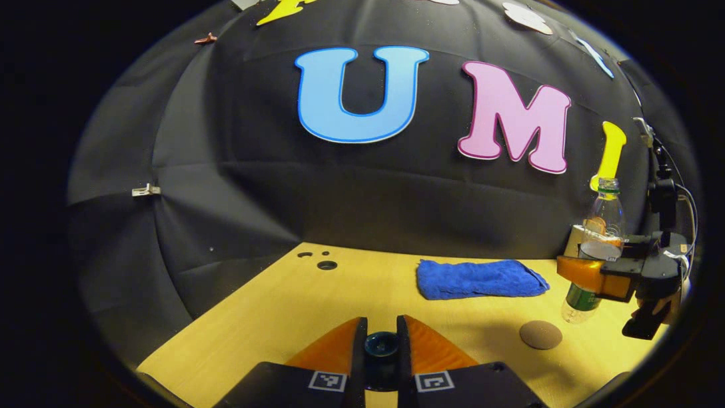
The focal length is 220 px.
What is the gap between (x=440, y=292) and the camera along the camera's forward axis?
394 millimetres

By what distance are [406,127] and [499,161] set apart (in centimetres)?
25.4

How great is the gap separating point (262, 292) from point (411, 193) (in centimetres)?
44.4

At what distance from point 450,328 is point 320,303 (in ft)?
0.84

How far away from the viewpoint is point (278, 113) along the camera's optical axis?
1.650ft

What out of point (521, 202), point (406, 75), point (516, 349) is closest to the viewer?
point (516, 349)

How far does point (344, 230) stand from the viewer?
24.02 inches

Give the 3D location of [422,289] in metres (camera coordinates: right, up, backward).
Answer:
(0.129, -0.209, -0.417)

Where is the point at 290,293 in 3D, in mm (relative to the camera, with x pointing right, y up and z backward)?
(-158, -212, -403)

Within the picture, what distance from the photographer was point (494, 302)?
0.35 m

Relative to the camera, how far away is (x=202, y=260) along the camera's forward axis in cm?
53.4

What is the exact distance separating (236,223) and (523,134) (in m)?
0.88

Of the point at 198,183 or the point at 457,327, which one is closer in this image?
the point at 457,327

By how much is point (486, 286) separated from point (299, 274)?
45.4 cm

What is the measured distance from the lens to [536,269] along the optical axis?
0.47 meters

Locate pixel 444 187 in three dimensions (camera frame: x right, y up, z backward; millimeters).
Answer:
(204, 52, -507)

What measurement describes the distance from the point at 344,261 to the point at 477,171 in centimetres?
45.1

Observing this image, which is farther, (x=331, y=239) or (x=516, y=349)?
(x=331, y=239)

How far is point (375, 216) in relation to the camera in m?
0.57

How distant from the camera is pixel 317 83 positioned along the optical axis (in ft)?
1.49

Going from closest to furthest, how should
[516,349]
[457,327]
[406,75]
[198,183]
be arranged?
1. [516,349]
2. [457,327]
3. [406,75]
4. [198,183]

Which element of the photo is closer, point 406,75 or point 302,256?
point 406,75

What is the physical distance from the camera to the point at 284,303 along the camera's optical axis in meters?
0.36
